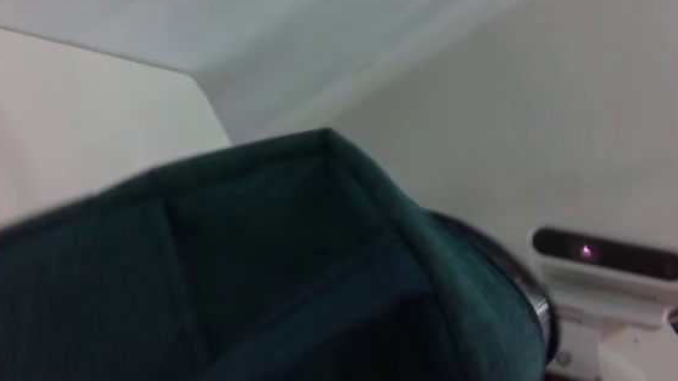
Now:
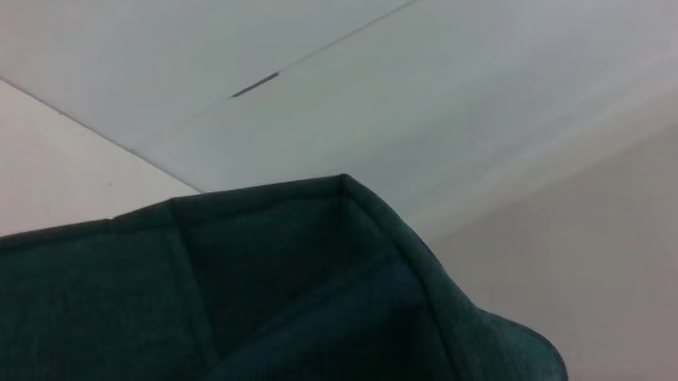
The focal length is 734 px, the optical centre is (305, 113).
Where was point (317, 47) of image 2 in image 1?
out of view
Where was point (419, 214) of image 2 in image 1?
[396, 47]
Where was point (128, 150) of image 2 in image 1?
[63, 42]
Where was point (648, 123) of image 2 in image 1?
out of view
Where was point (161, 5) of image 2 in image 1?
out of view
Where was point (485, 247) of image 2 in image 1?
[466, 68]
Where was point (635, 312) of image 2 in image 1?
[616, 116]
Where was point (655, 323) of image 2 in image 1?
[636, 124]
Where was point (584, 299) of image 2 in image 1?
[566, 108]
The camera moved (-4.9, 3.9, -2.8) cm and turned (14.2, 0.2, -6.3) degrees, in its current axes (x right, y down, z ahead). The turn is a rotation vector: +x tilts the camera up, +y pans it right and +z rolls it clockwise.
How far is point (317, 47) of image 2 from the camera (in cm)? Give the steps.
In image 1: out of view, so can't triangulate
Depth by eye ~ 58.8 cm
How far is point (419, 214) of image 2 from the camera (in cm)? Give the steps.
In image 1: (396, 47)
Lens distortion: small
With the camera's turn undone = (396, 47) rotated by (-14.2, -0.2, 6.3) degrees = (391, 240)
Disparity in x = 391 - 419 = -28 px
Pixels from centre = 391 - 305 = 86 px
Depth = (focal length * move right - pixels from centre * move ahead) / disparity = (734 * (-4.9) - 86 * (-2.8)) / (-28) = (-3596.6 - (-240.8)) / (-28) = -3355.8 / (-28) = 119.9 cm
